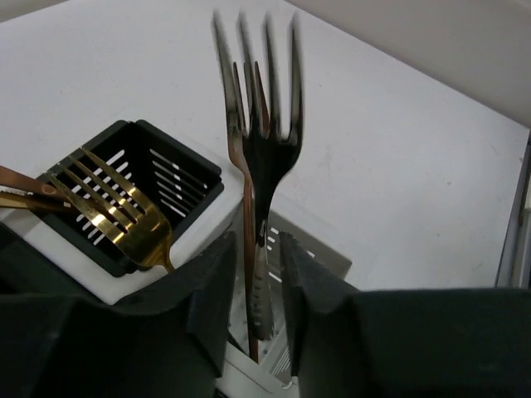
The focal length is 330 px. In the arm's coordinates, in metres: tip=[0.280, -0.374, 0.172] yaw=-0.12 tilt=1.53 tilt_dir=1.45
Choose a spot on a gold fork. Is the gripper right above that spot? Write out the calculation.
Gold fork: pixel (141, 234)
Going straight down, the gripper lands at: (234, 325)
Error right in the picture: about -0.050 m
Error up in the picture: about -0.003 m
Picture right, in the arm's axes = (cos(yaw), sin(yaw)) = (cos(-0.12), sin(-0.12)) = (0.993, -0.120)
Picture up, in the arm's axes = (-sin(yaw), cos(yaw)) = (0.120, 0.993)
Move = error right * picture right + error up * picture up = -0.050 * (0.993, -0.120) + (-0.003) * (0.120, 0.993) = (-0.050, 0.003) m
Goal = tip + move = (0.280, -0.374) + (-0.050, 0.003) = (0.230, -0.371) m
Distance to move = sqrt((-0.050)^2 + 0.003^2) = 0.050 m
Lined up (within 0.02 m)? 0.050 >= 0.02, so no
